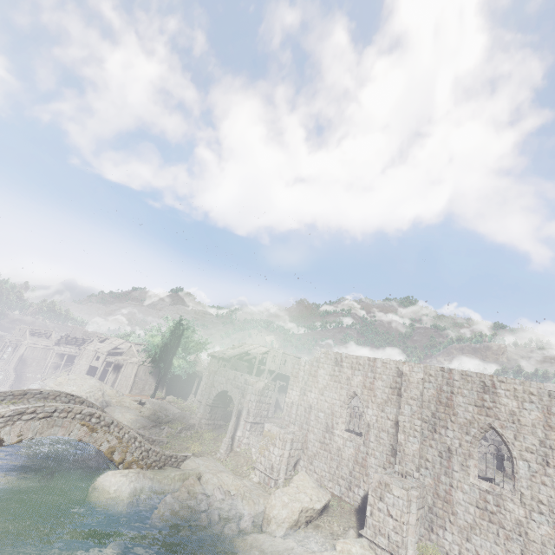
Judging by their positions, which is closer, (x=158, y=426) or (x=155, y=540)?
(x=155, y=540)

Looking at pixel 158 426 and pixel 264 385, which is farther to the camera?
pixel 158 426

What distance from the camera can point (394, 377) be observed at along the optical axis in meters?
20.0

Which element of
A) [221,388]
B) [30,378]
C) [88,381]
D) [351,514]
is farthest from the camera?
[30,378]

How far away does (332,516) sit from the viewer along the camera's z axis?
56.4 ft

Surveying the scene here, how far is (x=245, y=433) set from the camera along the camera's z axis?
83.3 feet

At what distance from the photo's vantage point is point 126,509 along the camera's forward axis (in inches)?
629

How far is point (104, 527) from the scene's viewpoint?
1434 centimetres

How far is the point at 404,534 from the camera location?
13898 millimetres

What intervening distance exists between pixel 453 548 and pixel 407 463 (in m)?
3.98

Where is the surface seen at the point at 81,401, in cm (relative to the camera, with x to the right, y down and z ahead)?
(-1395, 882, 1980)

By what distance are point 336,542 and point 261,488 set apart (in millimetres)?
6226

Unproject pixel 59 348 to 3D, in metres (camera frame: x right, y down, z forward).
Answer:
(-50.23, 16.28, 63.91)

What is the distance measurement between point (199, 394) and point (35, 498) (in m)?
25.6

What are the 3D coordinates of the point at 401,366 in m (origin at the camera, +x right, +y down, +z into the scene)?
(8.91, 6.41, 20.02)

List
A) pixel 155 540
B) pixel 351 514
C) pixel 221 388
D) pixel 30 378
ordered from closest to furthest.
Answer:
pixel 155 540 → pixel 351 514 → pixel 221 388 → pixel 30 378

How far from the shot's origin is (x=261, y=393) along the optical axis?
88.2 ft

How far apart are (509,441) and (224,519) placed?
16510 mm

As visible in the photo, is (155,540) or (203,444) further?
(203,444)

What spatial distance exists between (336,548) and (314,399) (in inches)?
384

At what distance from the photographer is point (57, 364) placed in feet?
211

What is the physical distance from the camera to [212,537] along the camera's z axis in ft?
48.6

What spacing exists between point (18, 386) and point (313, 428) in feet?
171
